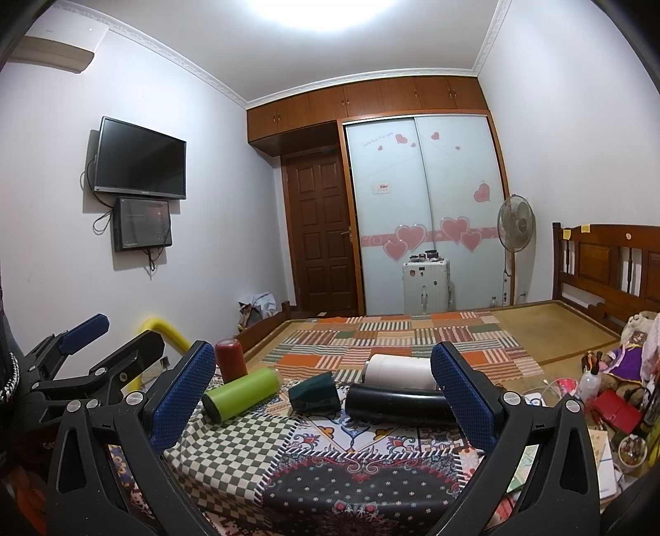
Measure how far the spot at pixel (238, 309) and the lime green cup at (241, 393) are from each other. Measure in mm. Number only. 1804
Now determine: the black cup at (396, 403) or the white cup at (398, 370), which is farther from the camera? white cup
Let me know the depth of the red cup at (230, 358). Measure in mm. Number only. 478
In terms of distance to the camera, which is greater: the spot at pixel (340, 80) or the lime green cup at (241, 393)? spot at pixel (340, 80)
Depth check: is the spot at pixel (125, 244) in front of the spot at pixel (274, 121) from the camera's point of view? yes
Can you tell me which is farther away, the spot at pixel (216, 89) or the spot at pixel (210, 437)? spot at pixel (216, 89)
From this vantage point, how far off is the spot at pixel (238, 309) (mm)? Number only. 2134
